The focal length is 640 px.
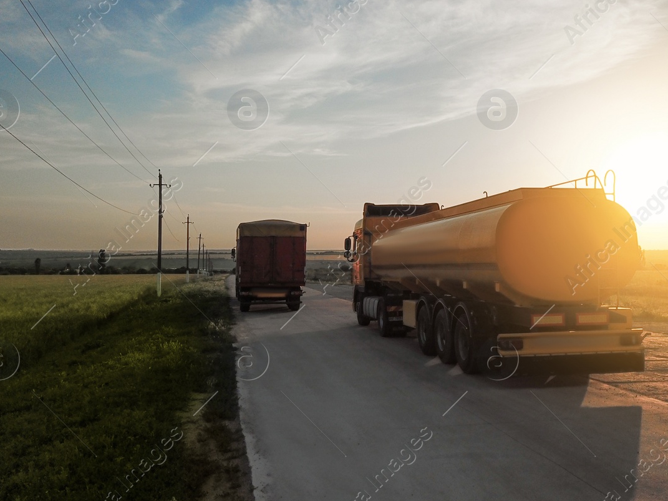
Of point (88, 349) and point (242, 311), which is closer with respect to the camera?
point (88, 349)

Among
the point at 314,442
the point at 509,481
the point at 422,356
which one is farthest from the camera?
the point at 422,356

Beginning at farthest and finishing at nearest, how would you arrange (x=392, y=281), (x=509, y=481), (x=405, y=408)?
(x=392, y=281) > (x=405, y=408) > (x=509, y=481)

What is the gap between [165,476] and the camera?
6.27 m

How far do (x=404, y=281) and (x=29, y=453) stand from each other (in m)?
9.86

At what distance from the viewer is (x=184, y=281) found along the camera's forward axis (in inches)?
2807

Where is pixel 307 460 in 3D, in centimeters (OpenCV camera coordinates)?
(-27, 221, 684)

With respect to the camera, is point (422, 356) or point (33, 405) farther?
point (422, 356)

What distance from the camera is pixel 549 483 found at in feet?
19.1

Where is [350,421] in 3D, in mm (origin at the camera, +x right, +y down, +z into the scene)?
(220, 2216, 8372)

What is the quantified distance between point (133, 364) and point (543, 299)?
25.2 ft

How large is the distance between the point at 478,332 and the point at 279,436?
4.71 m

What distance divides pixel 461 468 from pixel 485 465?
0.88 ft

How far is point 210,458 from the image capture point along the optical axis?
23.1 feet

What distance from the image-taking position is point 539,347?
10.3 metres

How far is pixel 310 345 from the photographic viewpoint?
1593 centimetres

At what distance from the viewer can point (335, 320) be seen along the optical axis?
2273 cm

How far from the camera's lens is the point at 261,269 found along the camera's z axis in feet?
87.0

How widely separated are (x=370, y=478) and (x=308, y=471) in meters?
0.67

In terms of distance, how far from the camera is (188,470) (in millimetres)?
6548

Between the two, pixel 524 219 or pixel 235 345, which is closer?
pixel 524 219

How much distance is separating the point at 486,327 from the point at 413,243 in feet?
12.8

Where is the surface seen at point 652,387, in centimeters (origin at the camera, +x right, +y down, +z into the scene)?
(517, 223, 1016)
